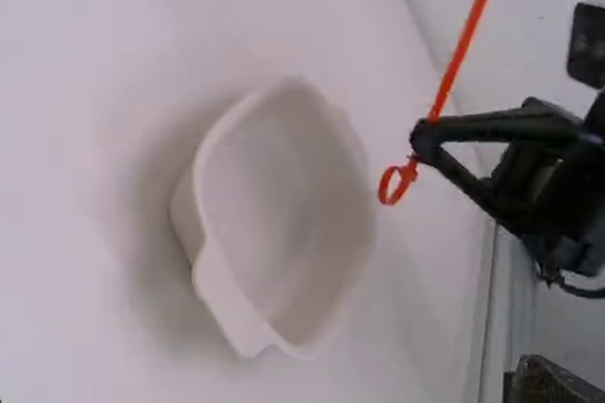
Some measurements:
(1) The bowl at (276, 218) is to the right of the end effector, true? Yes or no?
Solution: yes
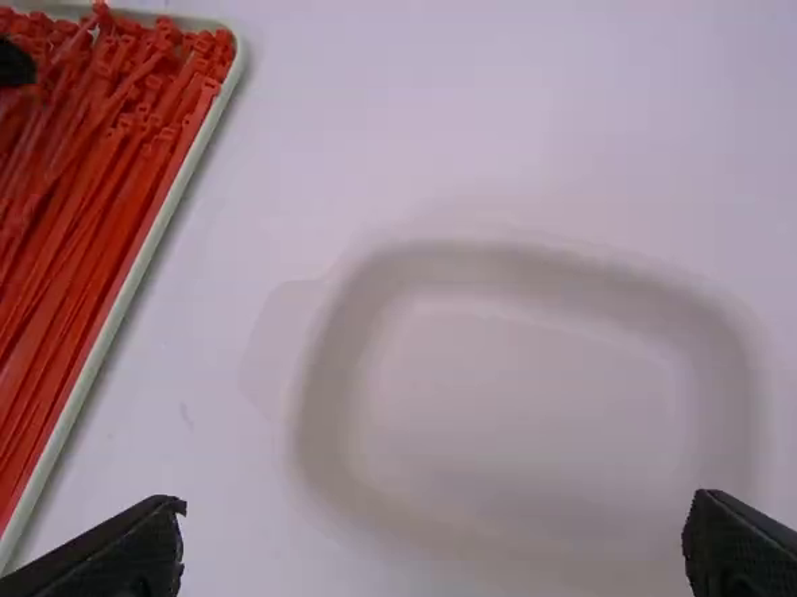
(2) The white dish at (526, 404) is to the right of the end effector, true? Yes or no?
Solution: yes
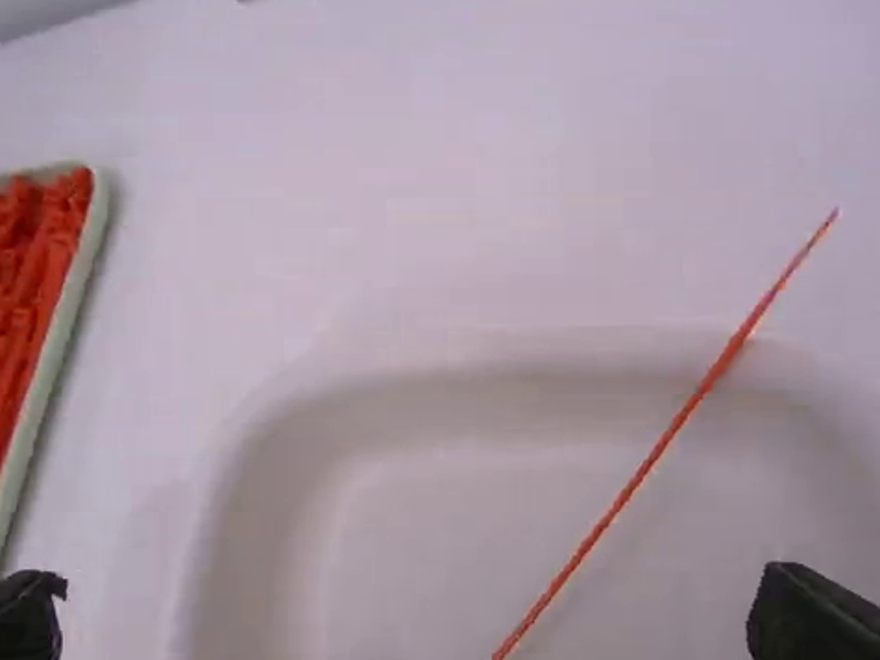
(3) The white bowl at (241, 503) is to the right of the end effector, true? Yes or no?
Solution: no
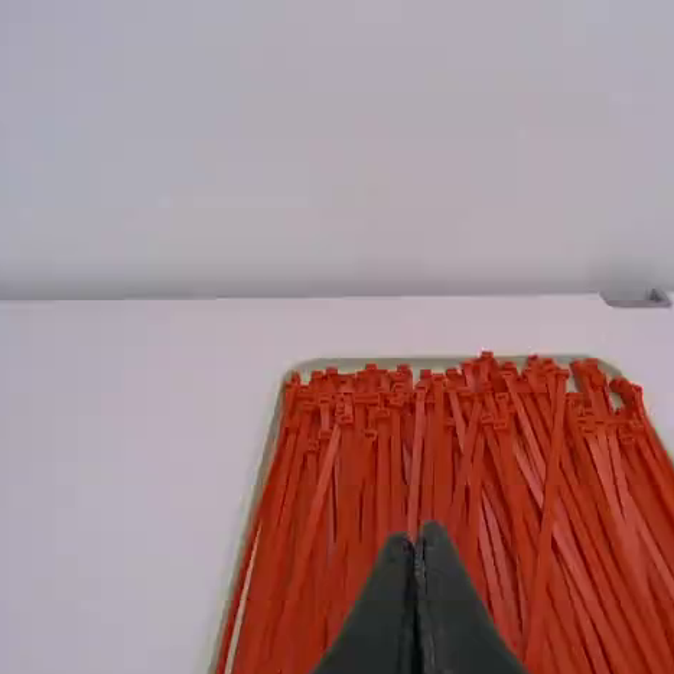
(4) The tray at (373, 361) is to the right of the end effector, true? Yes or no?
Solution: no
